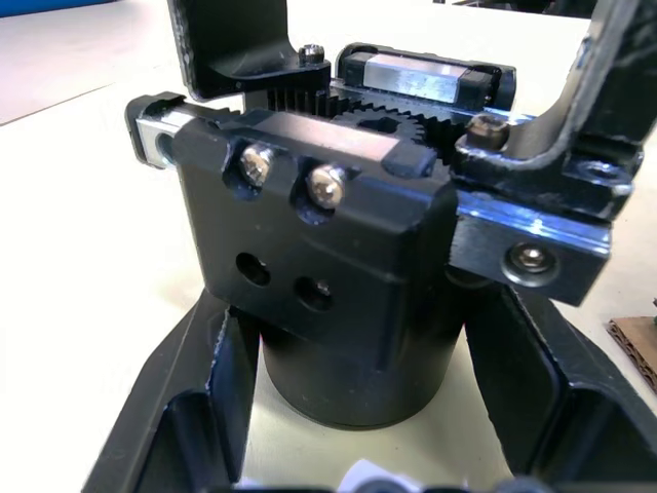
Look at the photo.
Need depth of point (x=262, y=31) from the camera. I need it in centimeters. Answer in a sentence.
Point (x=262, y=31) is at a depth of 7 centimeters.
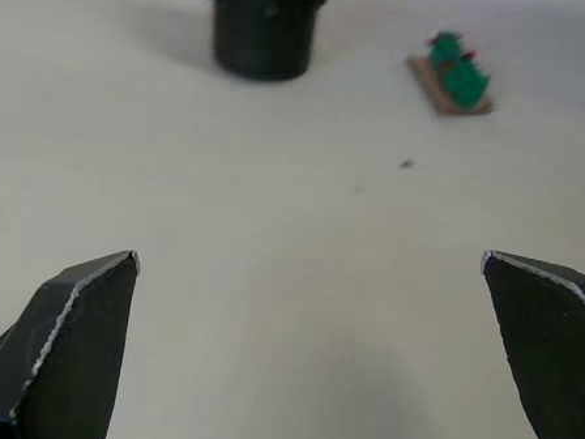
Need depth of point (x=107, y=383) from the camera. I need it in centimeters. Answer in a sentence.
Point (x=107, y=383) is at a depth of 8 centimeters.
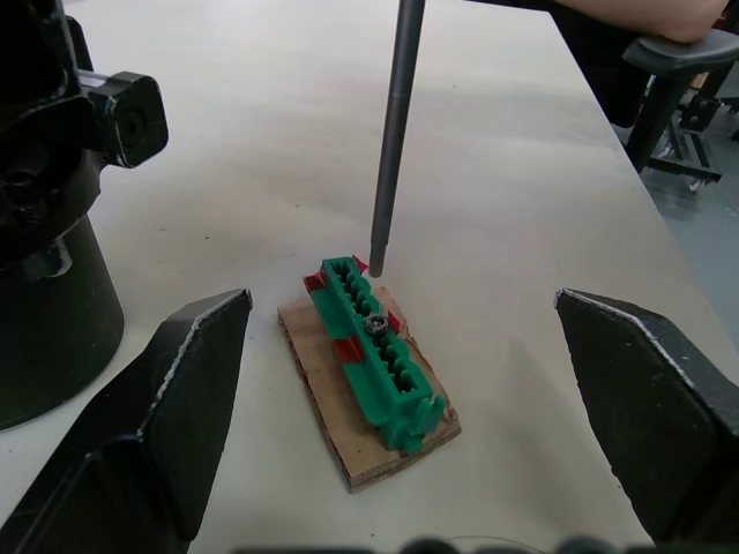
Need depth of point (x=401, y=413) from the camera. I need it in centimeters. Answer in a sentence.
Point (x=401, y=413) is at a depth of 9 centimeters.
